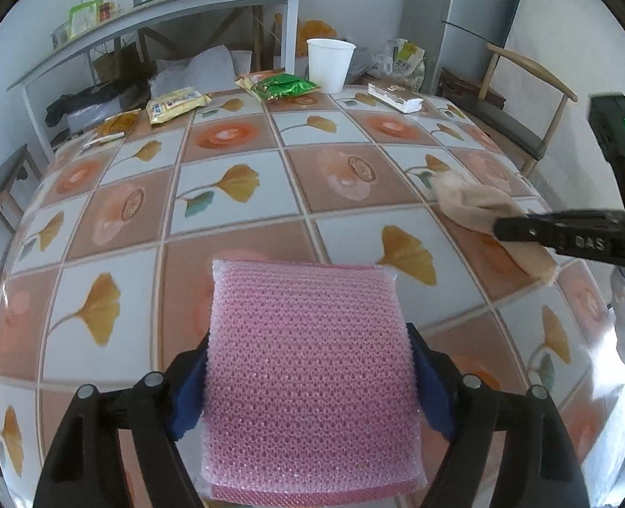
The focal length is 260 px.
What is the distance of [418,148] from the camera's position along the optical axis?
26.1 centimetres

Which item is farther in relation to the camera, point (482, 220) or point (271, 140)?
point (271, 140)

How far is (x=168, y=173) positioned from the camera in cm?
20.4

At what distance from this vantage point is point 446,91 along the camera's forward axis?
107.5 cm

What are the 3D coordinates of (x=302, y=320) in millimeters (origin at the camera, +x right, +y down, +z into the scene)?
(-4, 25, 95)

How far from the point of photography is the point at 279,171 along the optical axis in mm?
208

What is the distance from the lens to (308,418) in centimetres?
7.4

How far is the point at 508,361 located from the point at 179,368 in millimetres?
172

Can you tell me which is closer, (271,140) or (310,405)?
(310,405)

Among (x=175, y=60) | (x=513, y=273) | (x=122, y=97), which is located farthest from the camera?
(x=175, y=60)

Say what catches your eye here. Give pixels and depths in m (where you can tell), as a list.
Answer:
- shelf table (160, 14)
- napkin (479, 210): 0.172 m
- white paper cup (330, 64): 0.307 m
- green snack bag (285, 86): 0.284 m
- white-brown packet (396, 97): 0.323 m

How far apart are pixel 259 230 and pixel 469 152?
293mm

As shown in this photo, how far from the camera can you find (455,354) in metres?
0.120

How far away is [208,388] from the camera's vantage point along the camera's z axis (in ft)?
0.249

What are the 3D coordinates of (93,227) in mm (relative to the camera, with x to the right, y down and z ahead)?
(-183, -24, 160)

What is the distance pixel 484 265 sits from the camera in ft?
0.530

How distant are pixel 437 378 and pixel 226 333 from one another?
0.075 meters

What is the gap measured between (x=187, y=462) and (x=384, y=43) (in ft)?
7.653
